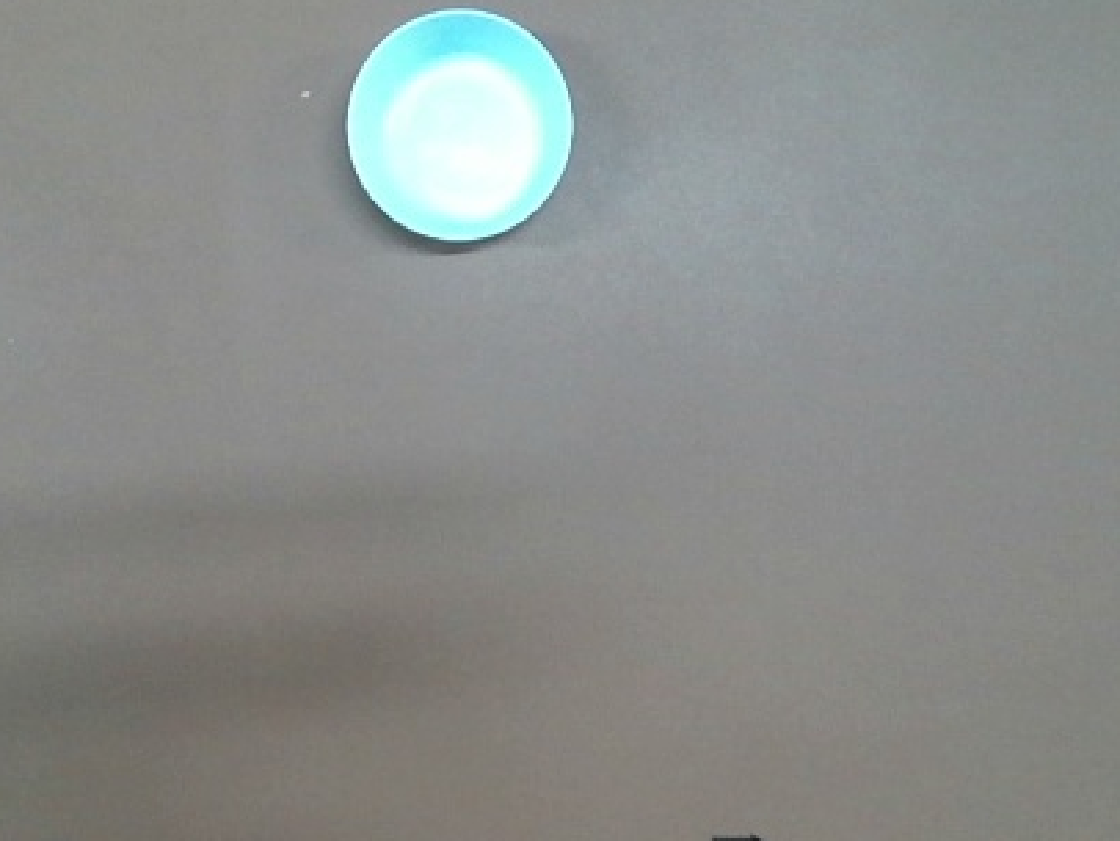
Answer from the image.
Prompt: what depth is the blue bowl at
Response: 606 mm.

Prompt: Give me the width of the blue bowl, please.
Response: 126 mm.

